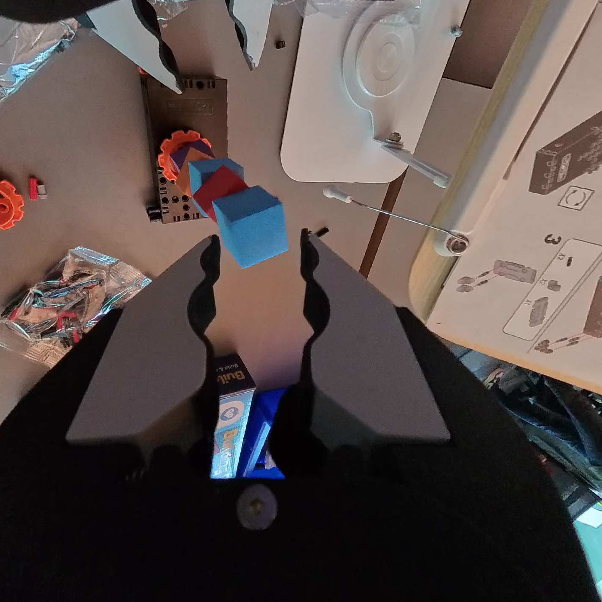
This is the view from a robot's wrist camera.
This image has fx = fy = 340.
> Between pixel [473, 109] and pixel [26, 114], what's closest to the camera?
Pixel [26, 114].
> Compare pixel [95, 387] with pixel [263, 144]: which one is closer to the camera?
Pixel [95, 387].
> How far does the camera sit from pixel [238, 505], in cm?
5.2 cm.
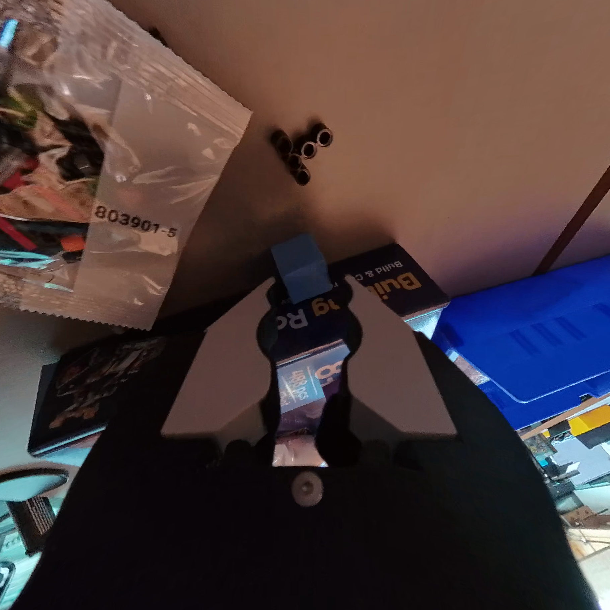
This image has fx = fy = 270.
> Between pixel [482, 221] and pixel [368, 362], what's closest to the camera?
Pixel [368, 362].
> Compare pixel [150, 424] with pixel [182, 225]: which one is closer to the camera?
Pixel [150, 424].
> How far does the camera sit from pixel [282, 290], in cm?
15.8 cm.
